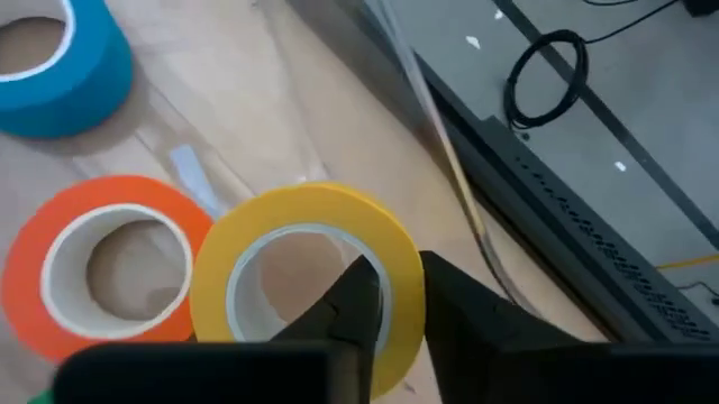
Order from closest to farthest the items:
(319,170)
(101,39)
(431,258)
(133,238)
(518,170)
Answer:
(431,258) → (101,39) → (133,238) → (319,170) → (518,170)

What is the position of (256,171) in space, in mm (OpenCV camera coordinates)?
(-46, -15, 160)

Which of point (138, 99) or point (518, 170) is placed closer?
point (138, 99)

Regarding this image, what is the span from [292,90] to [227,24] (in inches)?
1.68

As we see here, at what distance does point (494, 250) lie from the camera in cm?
18.6

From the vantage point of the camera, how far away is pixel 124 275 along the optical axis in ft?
0.457

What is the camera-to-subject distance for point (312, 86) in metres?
0.175

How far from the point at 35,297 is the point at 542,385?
5.40 inches

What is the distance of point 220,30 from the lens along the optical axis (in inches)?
6.57

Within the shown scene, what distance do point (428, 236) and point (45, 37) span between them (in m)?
0.184

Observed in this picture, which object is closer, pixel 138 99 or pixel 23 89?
pixel 23 89

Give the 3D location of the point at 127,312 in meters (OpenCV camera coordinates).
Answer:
(-0.089, 0.041, 0.137)

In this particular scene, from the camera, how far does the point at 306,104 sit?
17.2 centimetres

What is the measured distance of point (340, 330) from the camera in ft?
0.202

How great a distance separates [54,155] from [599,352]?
18.0cm

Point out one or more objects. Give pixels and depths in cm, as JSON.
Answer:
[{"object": "yellow tape roll", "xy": [301, 274], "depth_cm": 15.7}]

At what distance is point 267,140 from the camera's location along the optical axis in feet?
0.538

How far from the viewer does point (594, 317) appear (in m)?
0.196
